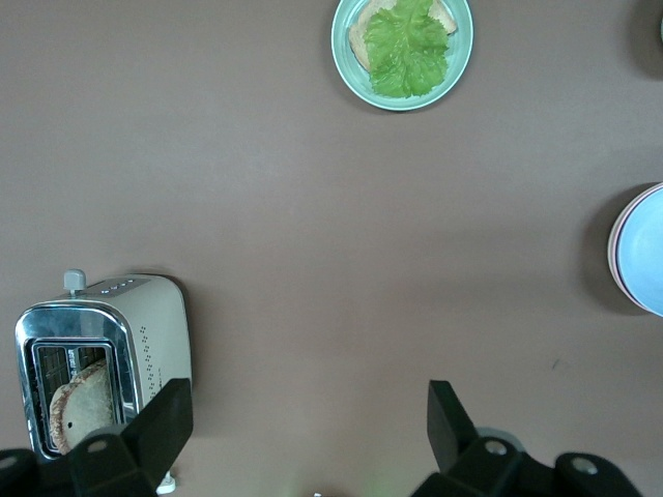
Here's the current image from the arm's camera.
larger camera distance the surface at column 262, row 408 or the surface at column 573, row 69:
The surface at column 262, row 408.
the surface at column 54, row 278 camera depth:
66.4 cm.
farthest of the surface at column 395, row 266 and the surface at column 82, row 372:
The surface at column 395, row 266.
depth at the surface at column 404, row 17:
55.3 cm.
the surface at column 357, row 196 z distance from camera:
62.2 cm.
dist the surface at column 54, row 278 to the surface at column 404, row 17:
68.4 cm.
